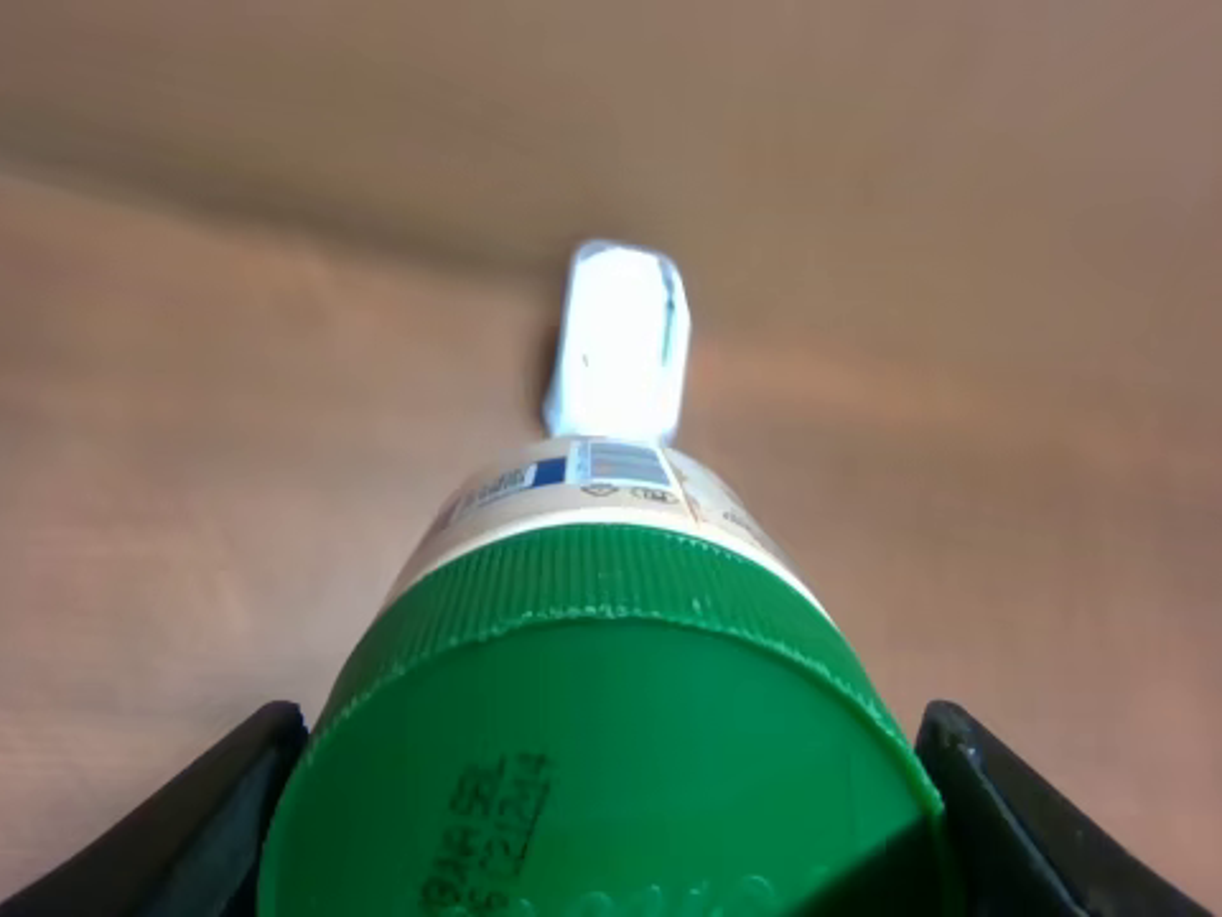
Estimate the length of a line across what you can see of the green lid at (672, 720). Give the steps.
Actual size ≈ 4.8 cm
Edge pixels: (324, 720), (892, 720)
Size in pixels = 892 - 324 = 568 px
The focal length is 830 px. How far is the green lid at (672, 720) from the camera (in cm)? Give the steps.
Distance from the camera = focal length · actual size / size in pixels = 830 · 4.8 / 568 = 7.0 cm
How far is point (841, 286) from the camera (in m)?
0.711
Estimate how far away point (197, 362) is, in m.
0.583
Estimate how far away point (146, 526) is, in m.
0.532
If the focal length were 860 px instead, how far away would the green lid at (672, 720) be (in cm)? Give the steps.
Distance from the camera = focal length · actual size / size in pixels = 860 · 4.8 / 568 = 7.3 cm
